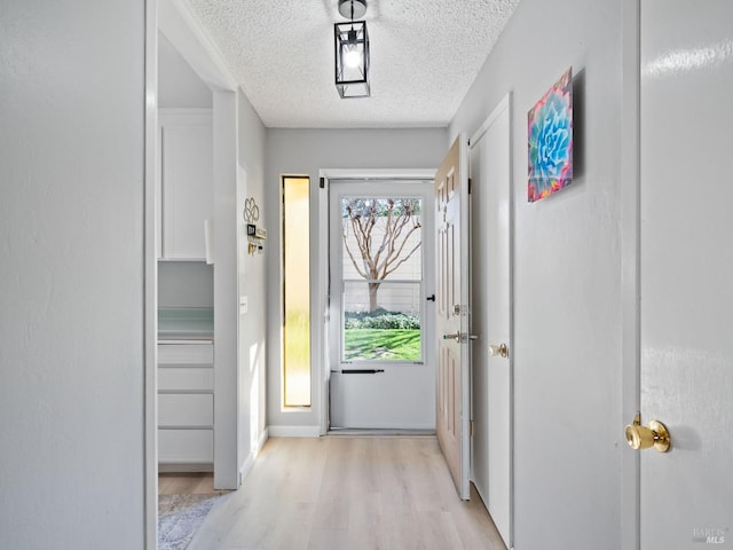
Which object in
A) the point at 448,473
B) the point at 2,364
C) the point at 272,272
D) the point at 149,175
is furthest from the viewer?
the point at 272,272

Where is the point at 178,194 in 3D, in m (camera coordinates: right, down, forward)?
(-1.40, -0.60, 3.38)

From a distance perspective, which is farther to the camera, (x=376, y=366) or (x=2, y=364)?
(x=376, y=366)

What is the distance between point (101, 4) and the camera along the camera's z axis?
129 centimetres

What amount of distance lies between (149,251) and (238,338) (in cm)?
140

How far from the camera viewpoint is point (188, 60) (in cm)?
238

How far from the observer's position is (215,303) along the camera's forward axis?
2859mm

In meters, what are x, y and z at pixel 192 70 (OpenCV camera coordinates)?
(-1.03, -1.21, 2.71)

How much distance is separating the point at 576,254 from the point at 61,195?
1466mm

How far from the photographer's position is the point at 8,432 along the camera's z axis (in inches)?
38.0

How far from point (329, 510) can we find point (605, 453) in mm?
1761

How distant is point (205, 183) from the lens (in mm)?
3357

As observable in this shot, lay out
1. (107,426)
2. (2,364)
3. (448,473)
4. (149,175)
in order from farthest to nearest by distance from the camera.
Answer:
(448,473) → (149,175) → (107,426) → (2,364)

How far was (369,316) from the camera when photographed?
156 inches

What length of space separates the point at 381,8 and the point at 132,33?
1.11 meters

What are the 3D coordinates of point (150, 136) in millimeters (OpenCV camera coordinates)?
(-752, -480, 1589)

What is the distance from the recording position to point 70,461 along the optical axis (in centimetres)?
116

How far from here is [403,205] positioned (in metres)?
3.95

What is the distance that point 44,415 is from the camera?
1.07 m

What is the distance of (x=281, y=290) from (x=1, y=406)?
9.33 ft

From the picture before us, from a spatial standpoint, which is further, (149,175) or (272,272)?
(272,272)

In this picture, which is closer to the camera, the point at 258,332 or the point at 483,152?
the point at 483,152

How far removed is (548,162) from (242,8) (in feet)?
5.05
